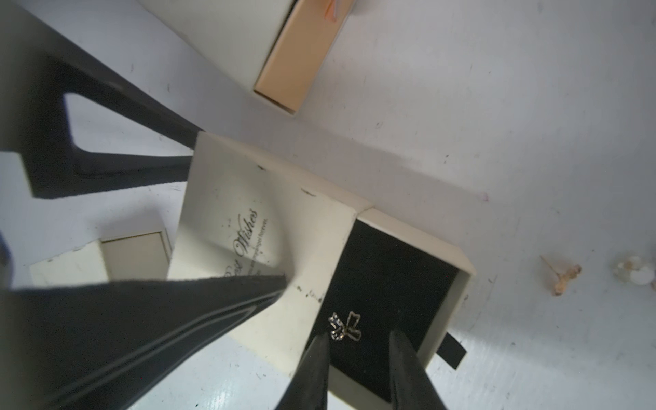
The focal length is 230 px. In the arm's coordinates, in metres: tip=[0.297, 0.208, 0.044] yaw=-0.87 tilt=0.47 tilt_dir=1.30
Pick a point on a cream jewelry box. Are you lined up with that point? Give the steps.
Cream jewelry box: pixel (255, 213)
Where the gripper would land: (361, 308)
Error right in the image ≈ -0.041 m
Error up in the image ≈ 0.049 m
Image right, in the arm's axes = (cos(yaw), sin(yaw)) = (cos(-0.87), sin(-0.87)) = (0.645, -0.764)
Image up, in the arm's axes = (-sin(yaw), cos(yaw)) = (0.764, 0.645)
Move = error right × image right + error up × image up = -0.041 × (0.645, -0.764) + 0.049 × (0.764, 0.645) = (0.011, 0.063) m
Goal = tip + move = (0.297, 0.208) + (0.011, 0.063) = (0.308, 0.271) m
Distance to move = √(0.011² + 0.063²) = 0.064 m
Lined up (within 0.02 m)? 0.064 ≥ 0.02, so no
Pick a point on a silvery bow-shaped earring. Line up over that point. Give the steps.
Silvery bow-shaped earring: pixel (342, 329)
Where the gripper would land: (361, 308)
Error right in the image ≈ -0.010 m
Error up in the image ≈ -0.013 m
Image right, in the arm's axes = (cos(yaw), sin(yaw)) = (cos(-0.87), sin(-0.87)) = (0.645, -0.764)
Image up, in the arm's axes = (-sin(yaw), cos(yaw)) = (0.764, 0.645)
Move = error right × image right + error up × image up = -0.010 × (0.645, -0.764) + (-0.013) × (0.764, 0.645) = (-0.016, -0.001) m
Goal = tip + move = (0.297, 0.208) + (-0.016, -0.001) = (0.281, 0.207) m
Distance to move = √((-0.016)² + (-0.001)²) = 0.016 m
Lined up before moving (within 0.02 m)? 0.016 < 0.02, so yes
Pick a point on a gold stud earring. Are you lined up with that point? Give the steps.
Gold stud earring: pixel (564, 276)
Where the gripper would land: (361, 308)
Error right in the image ≈ 0.089 m
Error up in the image ≈ 0.025 m
Image right, in the arm's axes = (cos(yaw), sin(yaw)) = (cos(-0.87), sin(-0.87)) = (0.645, -0.764)
Image up, in the arm's axes = (-sin(yaw), cos(yaw)) = (0.764, 0.645)
Move = error right × image right + error up × image up = 0.089 × (0.645, -0.764) + 0.025 × (0.764, 0.645) = (0.077, -0.052) m
Goal = tip + move = (0.297, 0.208) + (0.077, -0.052) = (0.374, 0.156) m
Distance to move = √(0.077² + (-0.052)²) = 0.093 m
Lined up (within 0.02 m)? 0.093 ≥ 0.02, so no
